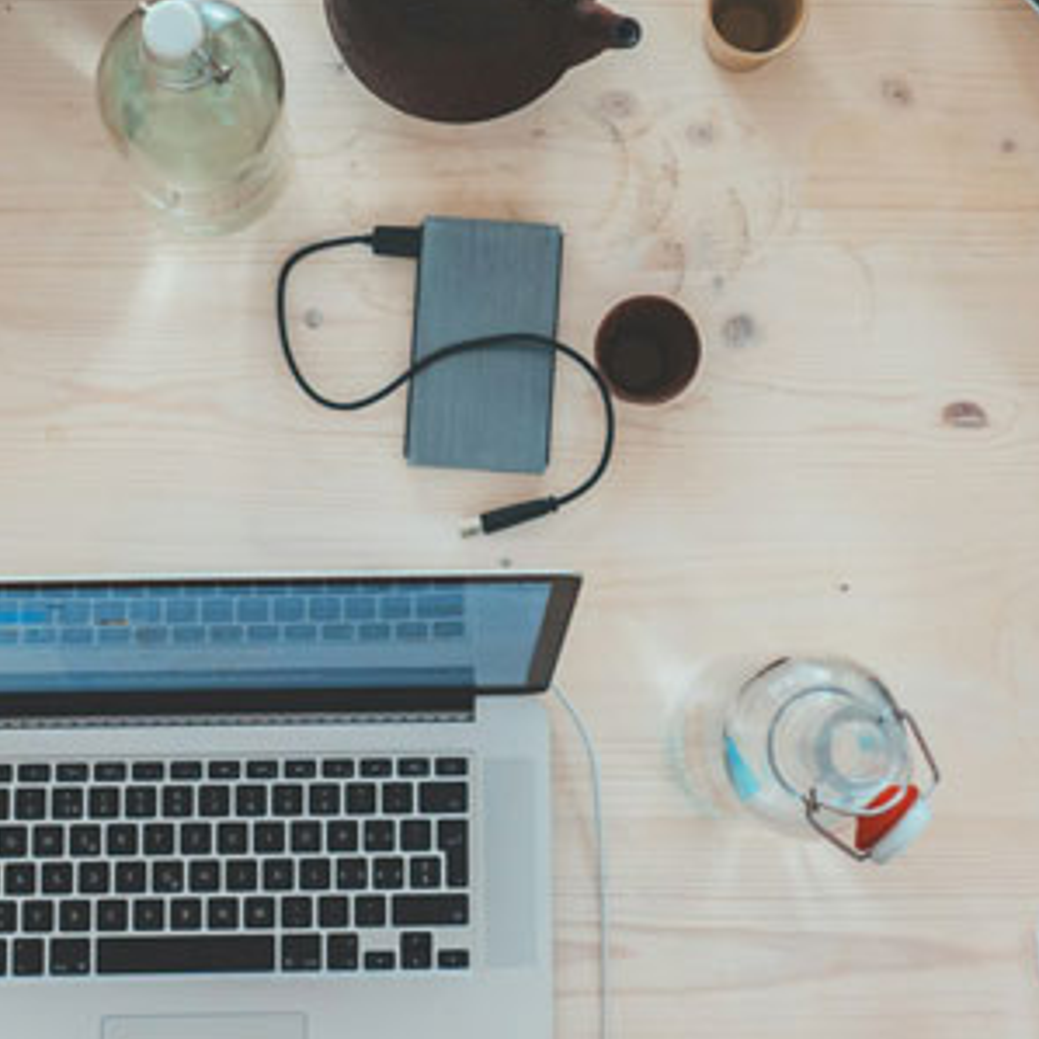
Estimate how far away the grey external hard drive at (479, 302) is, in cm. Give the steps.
Endpoints: (494, 219), (478, 473)
Actual size ≈ 15.9 cm
Size in the image = √((494 − 478)² + (473 − 219)²) = 255 px
Focal length ≈ 1670 px
Depth = focal length × actual size ÷ size in the image = 1670 × 15.9 ÷ 255 = 104.1 cm
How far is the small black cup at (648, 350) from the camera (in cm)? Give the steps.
Endpoints: (648, 294), (648, 406)
Actual size ≈ 7.1 cm
Size in the image = 406 − 294 = 112 px
Depth = focal length × actual size ÷ size in the image = 1670 × 7.1 ÷ 112 = 105.9 cm
